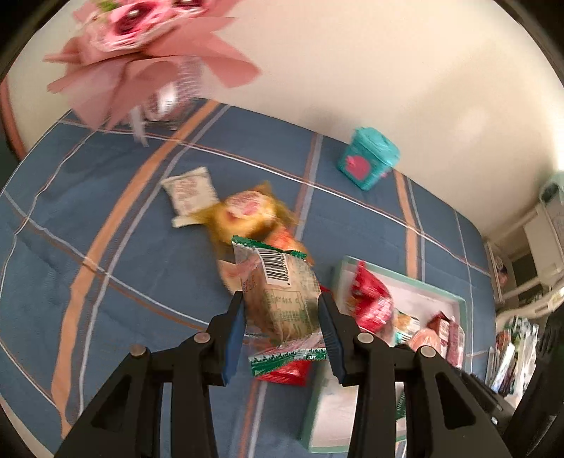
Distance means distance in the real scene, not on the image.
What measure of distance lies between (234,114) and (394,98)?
1.020 ft

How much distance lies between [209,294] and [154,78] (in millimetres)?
244

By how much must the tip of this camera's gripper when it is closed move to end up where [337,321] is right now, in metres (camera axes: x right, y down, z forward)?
(0.025, 0.000, -0.043)

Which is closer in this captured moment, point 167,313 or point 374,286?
point 167,313

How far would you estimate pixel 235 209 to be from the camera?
21.9 cm

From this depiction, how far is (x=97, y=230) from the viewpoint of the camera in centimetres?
19.6

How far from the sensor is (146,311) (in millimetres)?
183

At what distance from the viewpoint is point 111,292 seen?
177 millimetres

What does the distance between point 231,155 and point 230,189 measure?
0.228 ft

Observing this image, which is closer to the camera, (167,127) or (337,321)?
(337,321)

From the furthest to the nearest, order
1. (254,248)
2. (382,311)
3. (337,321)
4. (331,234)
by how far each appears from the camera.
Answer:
(331,234) > (382,311) > (254,248) > (337,321)

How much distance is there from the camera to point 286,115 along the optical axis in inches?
15.05

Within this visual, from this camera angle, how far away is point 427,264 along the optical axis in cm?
32.1

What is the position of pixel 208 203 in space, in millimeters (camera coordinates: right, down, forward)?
(-84, -46, 240)

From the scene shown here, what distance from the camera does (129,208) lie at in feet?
0.731

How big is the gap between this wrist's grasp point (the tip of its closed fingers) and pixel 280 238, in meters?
0.100

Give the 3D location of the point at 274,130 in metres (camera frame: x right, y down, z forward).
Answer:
(-0.013, -0.206, 0.362)

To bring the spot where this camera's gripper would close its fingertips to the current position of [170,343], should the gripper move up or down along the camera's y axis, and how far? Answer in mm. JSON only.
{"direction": "down", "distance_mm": 65}

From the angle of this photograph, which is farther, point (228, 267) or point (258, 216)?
point (258, 216)

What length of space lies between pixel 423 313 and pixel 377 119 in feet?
1.192

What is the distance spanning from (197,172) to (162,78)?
14.2cm

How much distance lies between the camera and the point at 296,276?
0.120 metres

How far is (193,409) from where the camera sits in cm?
4.3

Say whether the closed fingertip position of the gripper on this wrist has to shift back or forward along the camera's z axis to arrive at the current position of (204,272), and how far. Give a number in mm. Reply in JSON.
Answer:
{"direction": "forward", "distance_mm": 91}

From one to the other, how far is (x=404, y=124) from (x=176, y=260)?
46.0cm

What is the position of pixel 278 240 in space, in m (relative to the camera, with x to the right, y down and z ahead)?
(-0.003, -0.002, 0.219)

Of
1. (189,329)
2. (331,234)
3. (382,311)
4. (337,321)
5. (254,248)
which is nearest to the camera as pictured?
(337,321)
